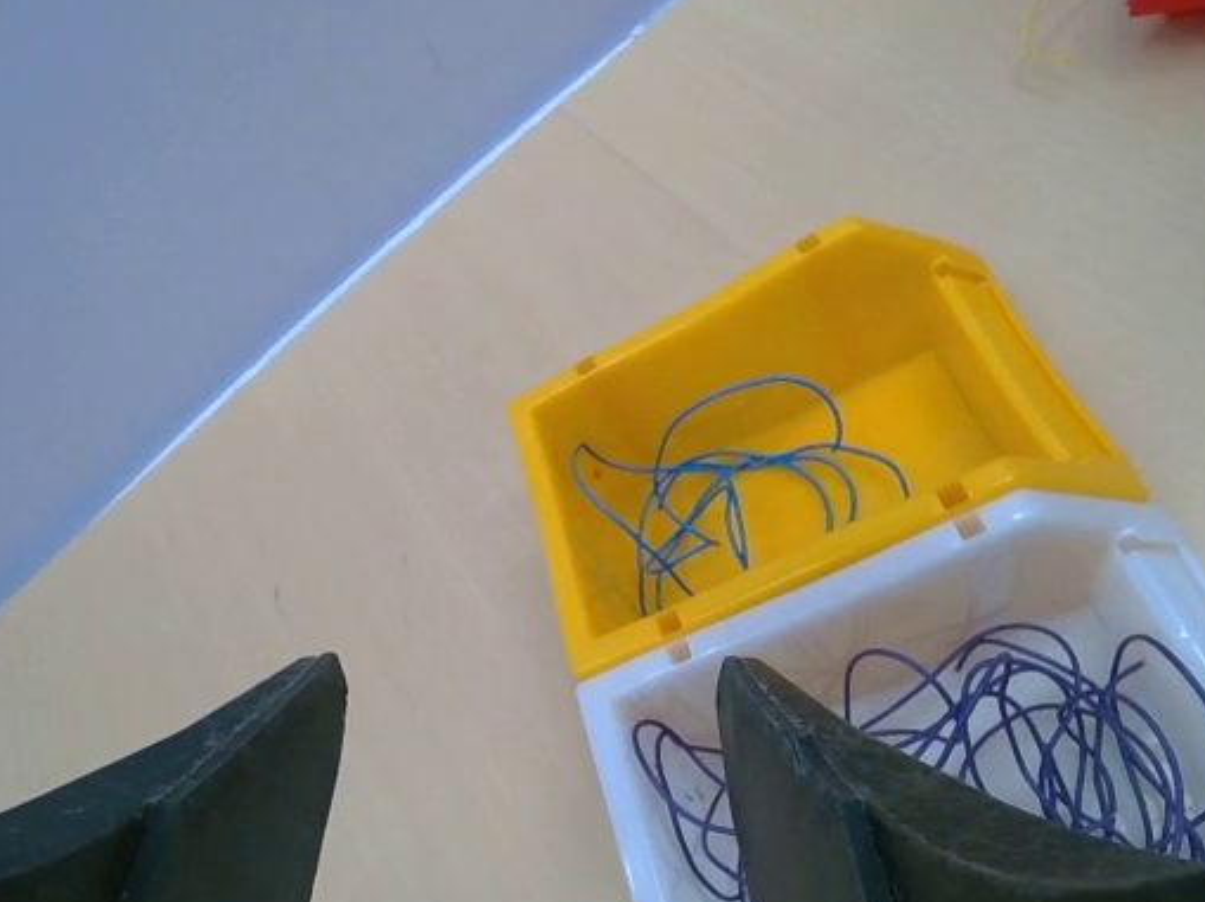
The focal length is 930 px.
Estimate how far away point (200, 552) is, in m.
0.522
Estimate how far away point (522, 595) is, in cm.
40.9
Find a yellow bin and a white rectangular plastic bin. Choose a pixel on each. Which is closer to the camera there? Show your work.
Yellow bin: at (886, 316), depth ≈ 34.5 cm
White rectangular plastic bin: at (1104, 571), depth ≈ 27.4 cm
Compare the depths: 27.4 < 34.5
Closer: white rectangular plastic bin
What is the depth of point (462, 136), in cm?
54.0
